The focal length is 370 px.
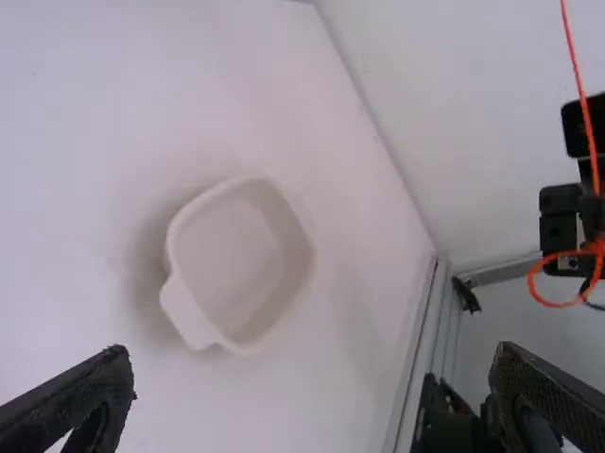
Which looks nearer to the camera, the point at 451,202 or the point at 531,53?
the point at 531,53

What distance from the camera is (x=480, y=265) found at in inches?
37.87

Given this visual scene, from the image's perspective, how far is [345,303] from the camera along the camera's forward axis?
21.28 inches

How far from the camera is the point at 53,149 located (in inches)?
10.87

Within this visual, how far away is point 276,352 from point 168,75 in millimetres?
323

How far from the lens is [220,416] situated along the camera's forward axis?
0.317 m

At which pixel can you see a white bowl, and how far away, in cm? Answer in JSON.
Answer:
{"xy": [236, 260], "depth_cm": 38.9}

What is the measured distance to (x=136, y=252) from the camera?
30.3 centimetres

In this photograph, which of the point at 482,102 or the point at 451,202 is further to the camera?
the point at 451,202

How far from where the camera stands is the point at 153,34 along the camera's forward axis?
401mm

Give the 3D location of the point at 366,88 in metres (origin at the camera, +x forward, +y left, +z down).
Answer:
(0.902, -0.136, -0.348)

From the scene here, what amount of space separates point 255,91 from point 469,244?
69.2 centimetres

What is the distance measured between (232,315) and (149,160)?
0.166 meters

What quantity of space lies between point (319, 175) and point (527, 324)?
0.733m

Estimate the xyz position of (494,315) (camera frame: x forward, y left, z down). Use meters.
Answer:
(0.980, -0.492, 0.229)

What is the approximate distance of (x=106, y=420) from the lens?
8.3 centimetres

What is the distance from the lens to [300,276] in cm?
42.6

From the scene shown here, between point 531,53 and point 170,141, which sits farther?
point 531,53
